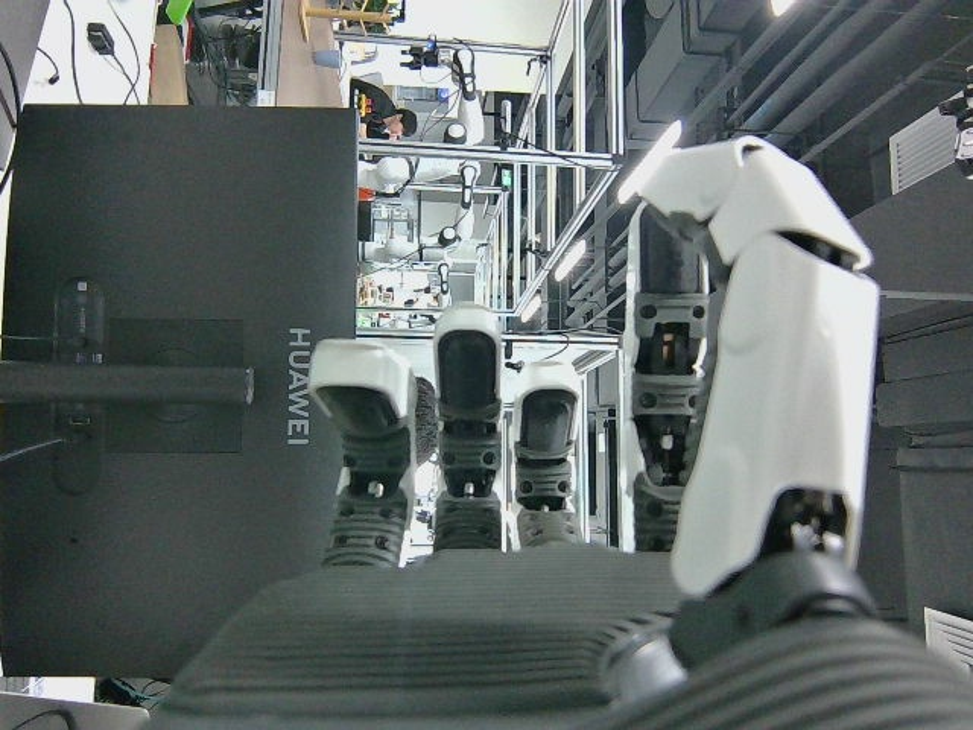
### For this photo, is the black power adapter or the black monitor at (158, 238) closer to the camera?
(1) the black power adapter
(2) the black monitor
(2) the black monitor

